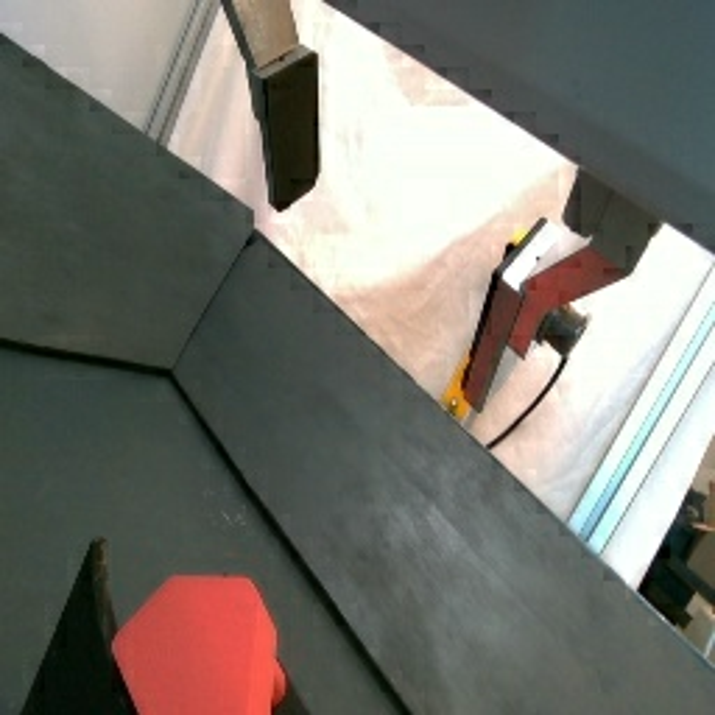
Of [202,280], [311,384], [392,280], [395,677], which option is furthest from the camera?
[392,280]

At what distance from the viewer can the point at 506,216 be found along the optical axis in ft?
1.827

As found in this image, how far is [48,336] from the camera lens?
39.0 centimetres

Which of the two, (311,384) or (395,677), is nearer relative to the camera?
(395,677)

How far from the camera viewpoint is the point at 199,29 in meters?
0.883

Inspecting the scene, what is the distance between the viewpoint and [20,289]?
37.3cm

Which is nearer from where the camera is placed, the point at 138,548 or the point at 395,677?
the point at 138,548

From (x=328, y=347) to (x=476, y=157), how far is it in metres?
0.284

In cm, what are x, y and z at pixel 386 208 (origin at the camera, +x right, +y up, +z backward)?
(5.5, 16.8, -64.4)

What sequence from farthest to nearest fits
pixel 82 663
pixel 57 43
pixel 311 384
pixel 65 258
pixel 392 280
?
pixel 57 43 → pixel 392 280 → pixel 311 384 → pixel 65 258 → pixel 82 663

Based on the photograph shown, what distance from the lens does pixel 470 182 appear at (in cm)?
58.6

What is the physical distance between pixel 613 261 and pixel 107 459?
1.195 ft

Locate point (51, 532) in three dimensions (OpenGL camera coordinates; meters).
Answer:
(-0.184, -0.080, -0.268)

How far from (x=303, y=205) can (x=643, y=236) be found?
26.32 inches

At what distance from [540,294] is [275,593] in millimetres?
312

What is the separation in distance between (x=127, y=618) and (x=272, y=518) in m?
0.166

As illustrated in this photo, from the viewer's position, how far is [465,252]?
1.878 ft

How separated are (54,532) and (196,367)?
0.250m

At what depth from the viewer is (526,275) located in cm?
10.6

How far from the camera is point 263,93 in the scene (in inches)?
5.02

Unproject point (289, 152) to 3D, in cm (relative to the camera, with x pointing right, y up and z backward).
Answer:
(-2.0, 5.1, -14.3)

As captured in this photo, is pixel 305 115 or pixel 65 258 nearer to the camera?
pixel 305 115

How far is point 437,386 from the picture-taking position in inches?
23.08
